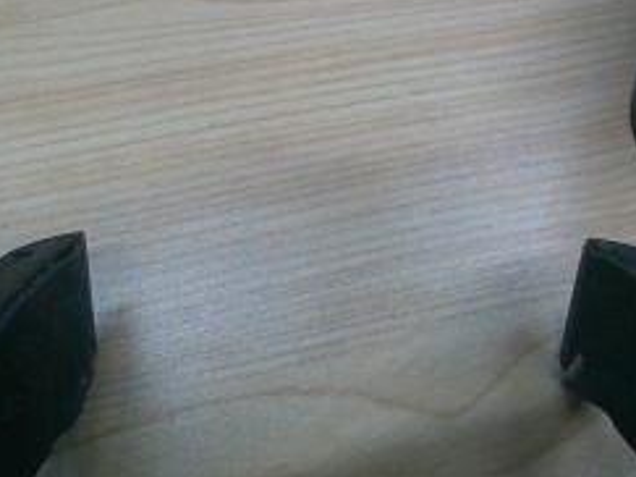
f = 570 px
I'd like the distance from the camera to pixel (548,179). I need it in millimetres. -> 122 millimeters
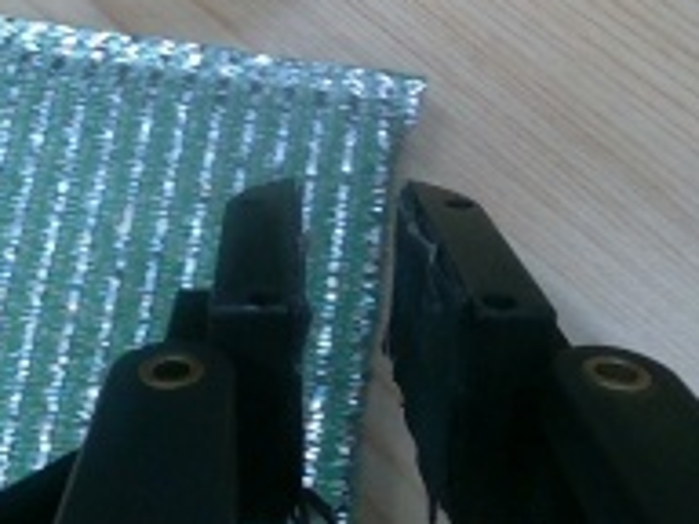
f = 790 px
I'd like the distance from the camera to pixel (522,296). I need it in millimetres. -> 80 millimeters
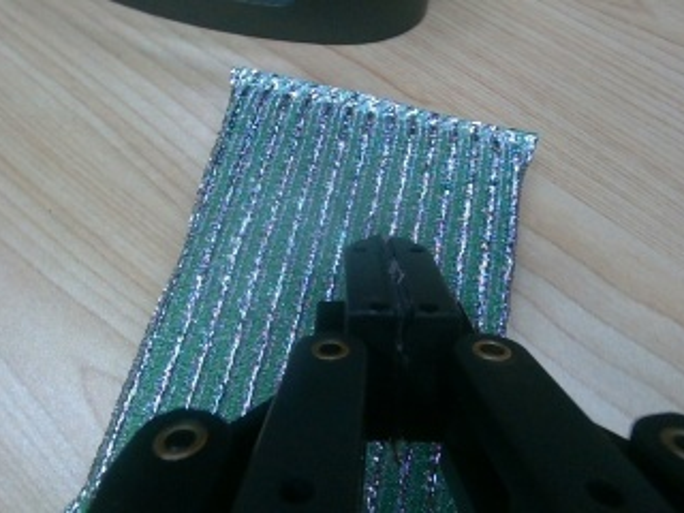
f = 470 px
I'd like the distance from the camera to pixel (509,146). I need it in millimetres. -> 150 millimeters
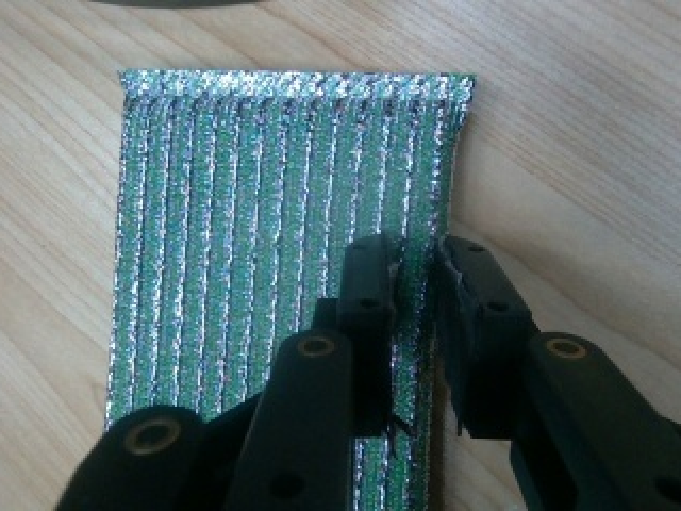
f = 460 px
I'd like the distance from the camera to pixel (437,348). I need it in millimetres. -> 98 millimeters
